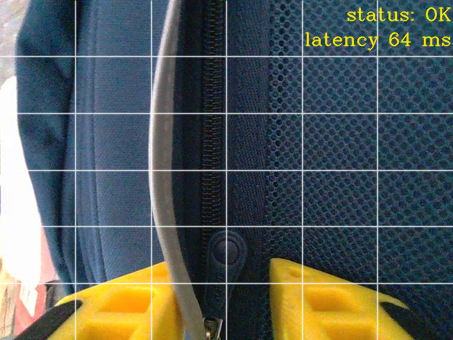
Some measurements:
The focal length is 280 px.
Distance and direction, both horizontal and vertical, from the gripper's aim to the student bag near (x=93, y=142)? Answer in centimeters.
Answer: left: 6.1 / up: 2.9
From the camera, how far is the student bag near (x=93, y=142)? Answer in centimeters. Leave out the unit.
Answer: 12.2
